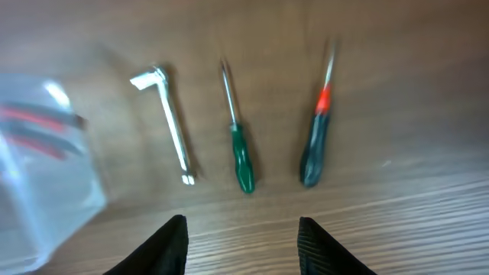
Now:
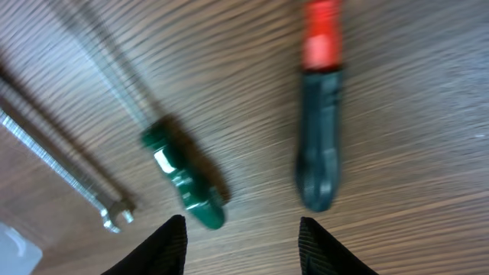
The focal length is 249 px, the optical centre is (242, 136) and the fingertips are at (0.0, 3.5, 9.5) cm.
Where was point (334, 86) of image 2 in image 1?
[324, 124]
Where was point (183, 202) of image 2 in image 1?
[236, 171]
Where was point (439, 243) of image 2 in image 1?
[372, 236]
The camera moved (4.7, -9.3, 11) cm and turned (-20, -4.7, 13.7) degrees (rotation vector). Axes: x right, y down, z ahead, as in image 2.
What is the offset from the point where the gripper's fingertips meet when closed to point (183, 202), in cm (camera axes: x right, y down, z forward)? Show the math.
Match in image 1: (236, 171)
Lens distortion: small
With the camera's turn undone = (236, 171) rotated by (20, 4.7, -13.7) degrees = (255, 82)
Disparity in y = 82 − 202 = -120 px
Pixels from centre = 82 − 136 = -54 px
Depth = (focal length × move down − pixels from centre × move ahead) ÷ disparity = (249 × (-9.3) − (-54) × 11) ÷ (-120) = (-2315.7 − (-594)) ÷ (-120) = -1721.7 ÷ (-120) = 14.3 cm
Right of the camera = (x − centre x) × depth ÷ focal length = (183 − 242) × 14.3 ÷ 249 = -3.4 cm
Down from the camera = (y − centre y) × depth ÷ focal length = (202 − 136) × 14.3 ÷ 249 = 3.8 cm
From the fingertips = (right, down, depth) − fingertips = (-3.4, 3.8, 14.3) − (0.0, 3.5, 9.5) = (-3.4, 0.3, 4.8) cm
Between the fingers? no
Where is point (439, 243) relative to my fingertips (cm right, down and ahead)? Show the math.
Match in image 1: (372, 236)
Lens distortion: small
With the camera's turn undone = (372, 236) rotated by (20, 4.7, -13.7) degrees = (401, 112)
Disparity in y = 112 − 243 = -131 px
Pixels from centre = 112 − 136 = -24 px
Depth = (focal length × move down − pixels from centre × move ahead) ÷ disparity = (249 × (-9.3) − (-24) × 11) ÷ (-131) = (-2315.7 − (-264)) ÷ (-131) = -2051.7 ÷ (-131) = 15.7 cm
Right of the camera ≈ 12.6 cm
Down from the camera ≈ 6.8 cm
From the fingertips = (right, down, depth) − fingertips = (12.6, 6.8, 15.7) − (0.0, 3.5, 9.5) = (12.6, 3.3, 6.2) cm
Between the fingers? no
